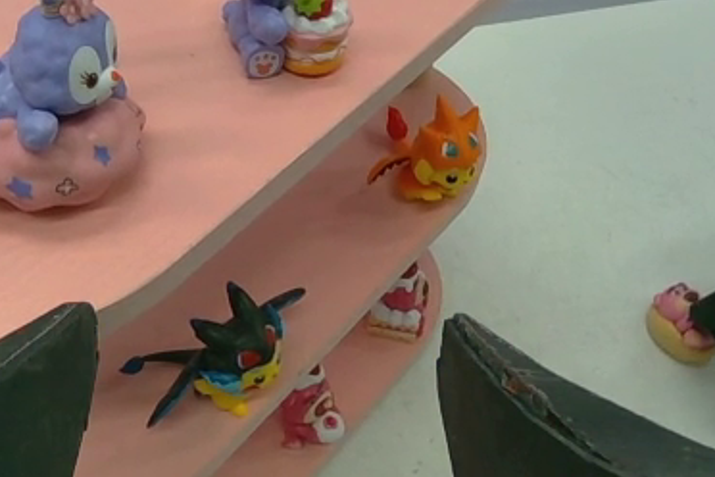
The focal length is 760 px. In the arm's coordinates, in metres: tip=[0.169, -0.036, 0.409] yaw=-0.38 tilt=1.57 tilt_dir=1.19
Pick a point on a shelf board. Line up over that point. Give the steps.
Shelf board: pixel (339, 235)
Going straight down, the gripper lands at: (267, 445)
Error right in the picture ~ 0.033 m
Error up in the picture ~ 0.193 m
Picture right, in the arm's axes = (cos(yaw), sin(yaw)) = (cos(-0.38), sin(-0.38)) = (0.929, -0.371)
Picture up, in the arm's axes = (-sin(yaw), cos(yaw)) = (0.371, 0.929)
Move = error right * picture right + error up * picture up = 0.033 * (0.929, -0.371) + 0.193 * (0.371, 0.929) = (0.102, 0.167) m
Goal = tip + move = (0.169, -0.036) + (0.102, 0.167) = (0.271, 0.131) m
Length of the move = sqrt(0.102**2 + 0.167**2) = 0.196 m
Lined up before moving (within 0.02 m)? 0.196 >= 0.02, so no
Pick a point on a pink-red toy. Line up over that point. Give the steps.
Pink-red toy: pixel (314, 422)
Going straight down, the gripper lands at: (267, 445)
Error right in the picture ~ 0.024 m
Error up in the picture ~ 0.147 m
Picture right, in the arm's axes = (cos(yaw), sin(yaw)) = (cos(-0.38), sin(-0.38)) = (0.929, -0.371)
Picture up, in the arm's axes = (-sin(yaw), cos(yaw)) = (0.371, 0.929)
Move = error right * picture right + error up * picture up = 0.024 * (0.929, -0.371) + 0.147 * (0.371, 0.929) = (0.077, 0.128) m
Goal = tip + move = (0.169, -0.036) + (0.077, 0.128) = (0.246, 0.092) m
Length of the move = sqrt(0.077**2 + 0.128**2) = 0.149 m
Lined up before moving (within 0.02 m)? 0.149 >= 0.02, so no
